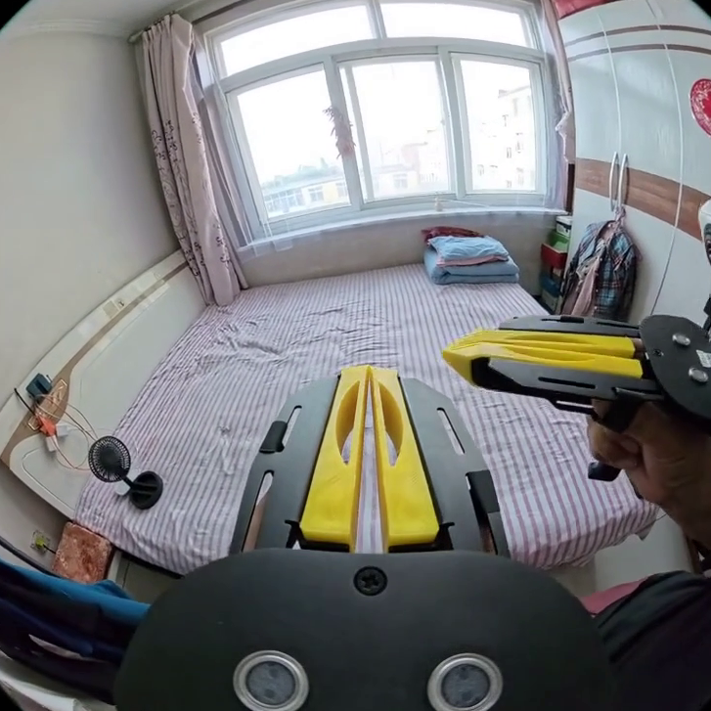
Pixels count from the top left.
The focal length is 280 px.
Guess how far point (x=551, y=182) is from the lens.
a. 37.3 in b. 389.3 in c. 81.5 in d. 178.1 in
c.
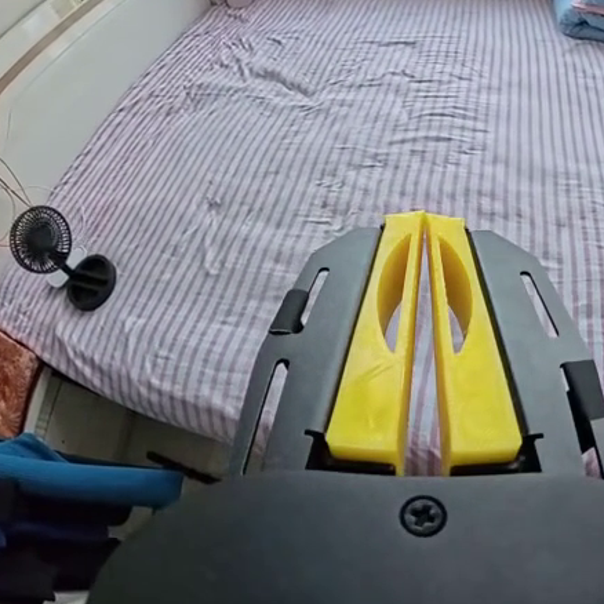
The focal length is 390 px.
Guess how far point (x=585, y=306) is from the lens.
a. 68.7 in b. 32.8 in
b.
